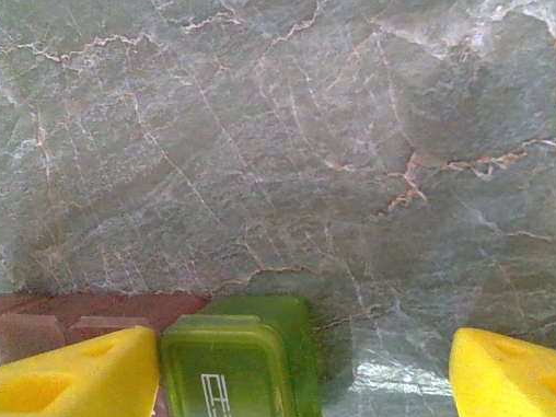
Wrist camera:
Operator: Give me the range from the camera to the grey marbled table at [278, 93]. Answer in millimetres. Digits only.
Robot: 98
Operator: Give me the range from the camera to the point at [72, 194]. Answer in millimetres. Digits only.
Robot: 130
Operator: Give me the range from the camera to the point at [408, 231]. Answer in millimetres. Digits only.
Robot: 92
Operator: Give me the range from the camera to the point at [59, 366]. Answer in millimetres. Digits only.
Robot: 76
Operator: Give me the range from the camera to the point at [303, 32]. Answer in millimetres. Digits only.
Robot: 92
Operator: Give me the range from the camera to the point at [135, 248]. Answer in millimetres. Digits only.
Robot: 125
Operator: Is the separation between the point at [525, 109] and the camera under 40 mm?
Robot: No
